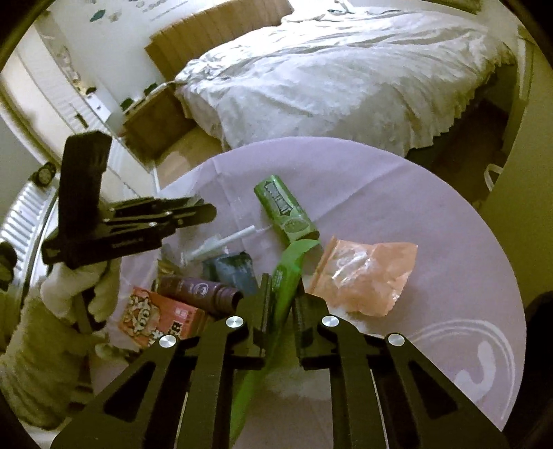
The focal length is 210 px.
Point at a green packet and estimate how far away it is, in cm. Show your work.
Position in the image: (279, 203)
Edges: (273, 222), (298, 203)
Apparent size = sqrt((298 - 273)^2 + (222 - 203)^2) = 31 px
Physical size ≈ 2.9 cm
Depth = focal length * physical size / apparent size = 210 * 2.9 / 31 = 19.6 cm
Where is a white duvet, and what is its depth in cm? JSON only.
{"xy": [375, 77], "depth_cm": 38.5}
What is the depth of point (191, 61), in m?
1.302
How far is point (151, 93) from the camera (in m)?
1.323
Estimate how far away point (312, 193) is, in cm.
21.3
